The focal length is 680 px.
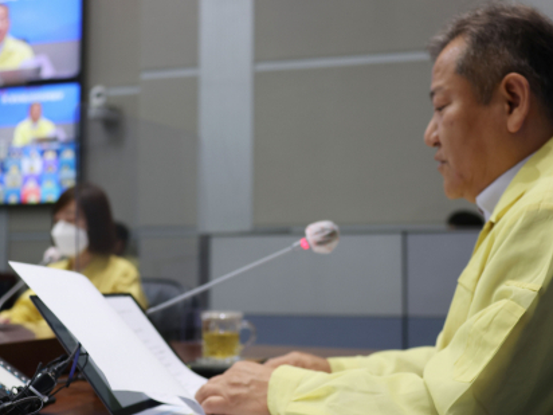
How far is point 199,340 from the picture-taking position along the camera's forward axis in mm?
2822

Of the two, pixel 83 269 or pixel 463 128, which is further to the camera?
pixel 83 269

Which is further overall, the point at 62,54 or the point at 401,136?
the point at 62,54

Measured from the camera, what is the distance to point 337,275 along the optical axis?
319 centimetres

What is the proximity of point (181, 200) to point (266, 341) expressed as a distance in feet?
2.63

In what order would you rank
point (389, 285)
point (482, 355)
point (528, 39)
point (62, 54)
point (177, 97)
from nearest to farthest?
point (482, 355) < point (528, 39) < point (389, 285) < point (177, 97) < point (62, 54)

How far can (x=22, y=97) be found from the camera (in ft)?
14.9

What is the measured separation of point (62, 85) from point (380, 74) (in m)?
2.18

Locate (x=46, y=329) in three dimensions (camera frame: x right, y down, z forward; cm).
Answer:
(-55, 29, 160)

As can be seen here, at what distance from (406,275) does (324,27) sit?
55.1 inches

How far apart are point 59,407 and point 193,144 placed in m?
2.56

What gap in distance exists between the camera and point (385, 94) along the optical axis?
11.4ft

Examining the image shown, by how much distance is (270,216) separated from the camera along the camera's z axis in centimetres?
356

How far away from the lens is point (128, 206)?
9.07ft

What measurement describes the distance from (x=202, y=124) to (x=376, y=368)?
2571 mm

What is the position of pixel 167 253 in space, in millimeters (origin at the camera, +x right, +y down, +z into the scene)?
(-489, 204, 3026)

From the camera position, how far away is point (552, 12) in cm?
327

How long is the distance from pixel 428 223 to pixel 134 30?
2.30 m

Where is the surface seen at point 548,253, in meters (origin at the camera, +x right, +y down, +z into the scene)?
(0.34, 0.06, 0.86)

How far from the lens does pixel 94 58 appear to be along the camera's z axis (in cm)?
443

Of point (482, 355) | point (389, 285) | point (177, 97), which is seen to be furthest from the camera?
point (177, 97)

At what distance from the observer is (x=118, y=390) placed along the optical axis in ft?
2.97
